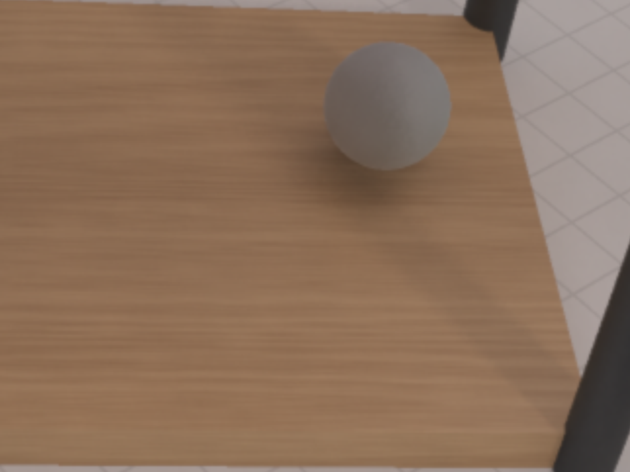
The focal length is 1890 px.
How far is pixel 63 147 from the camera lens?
1.940 ft

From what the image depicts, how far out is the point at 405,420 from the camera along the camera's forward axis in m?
0.531

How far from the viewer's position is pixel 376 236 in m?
0.582

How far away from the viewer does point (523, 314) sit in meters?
0.566

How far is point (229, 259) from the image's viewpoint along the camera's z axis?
0.566 meters

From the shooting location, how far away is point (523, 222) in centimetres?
59.4

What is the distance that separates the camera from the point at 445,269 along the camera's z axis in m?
0.575

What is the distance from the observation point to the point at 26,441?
0.514 meters

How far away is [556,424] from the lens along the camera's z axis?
537 millimetres
